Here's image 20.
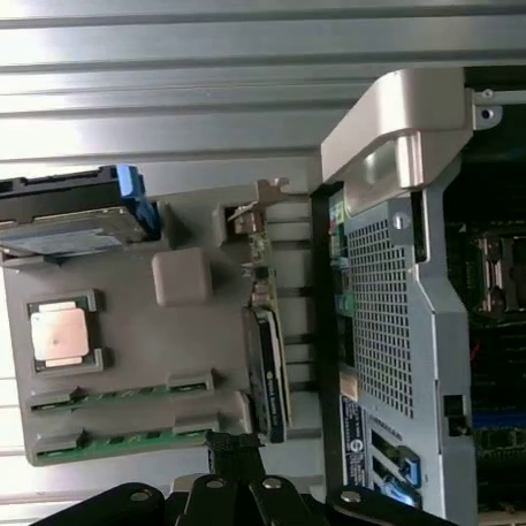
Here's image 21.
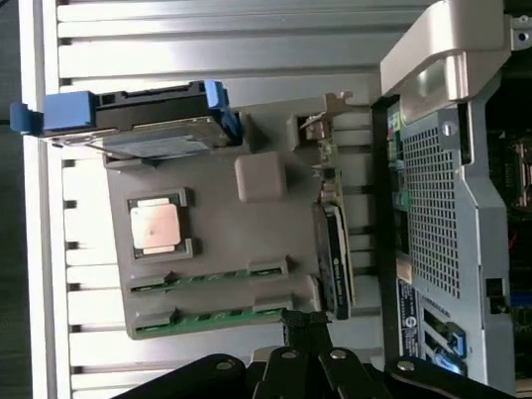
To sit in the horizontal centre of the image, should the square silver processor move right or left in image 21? Right
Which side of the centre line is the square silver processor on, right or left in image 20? Left
